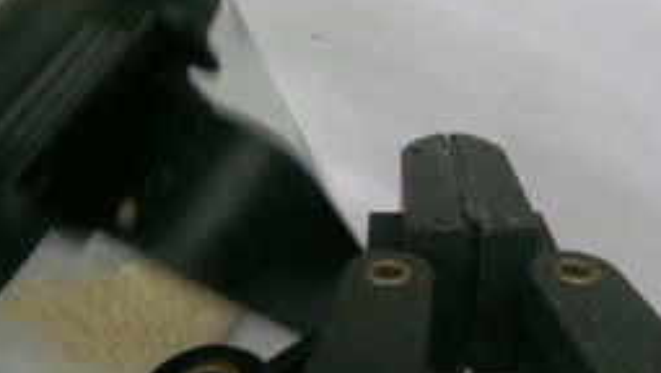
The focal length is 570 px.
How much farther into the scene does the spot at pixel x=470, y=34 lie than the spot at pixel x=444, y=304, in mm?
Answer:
77 millimetres
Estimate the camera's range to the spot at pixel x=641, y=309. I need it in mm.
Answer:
60 millimetres
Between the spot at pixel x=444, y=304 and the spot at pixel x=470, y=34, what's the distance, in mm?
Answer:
100 millimetres
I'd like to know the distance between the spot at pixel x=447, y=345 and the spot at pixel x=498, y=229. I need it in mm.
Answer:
18 millimetres
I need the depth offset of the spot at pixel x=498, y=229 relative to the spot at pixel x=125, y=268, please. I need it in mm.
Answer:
-72 millimetres
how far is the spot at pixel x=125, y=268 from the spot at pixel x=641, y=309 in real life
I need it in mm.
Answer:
119 millimetres
